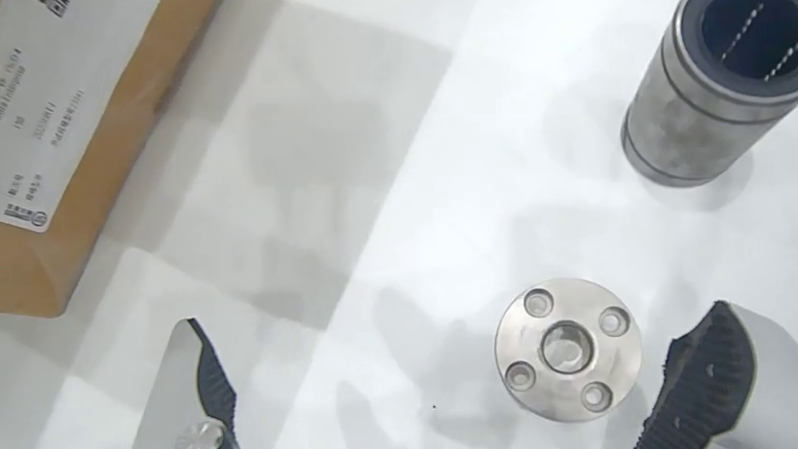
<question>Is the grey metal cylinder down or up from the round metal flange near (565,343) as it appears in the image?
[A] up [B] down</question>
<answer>A</answer>
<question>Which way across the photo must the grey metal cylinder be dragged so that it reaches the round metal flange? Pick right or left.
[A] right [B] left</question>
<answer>B</answer>
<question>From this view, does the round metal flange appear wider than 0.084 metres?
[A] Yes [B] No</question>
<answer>B</answer>
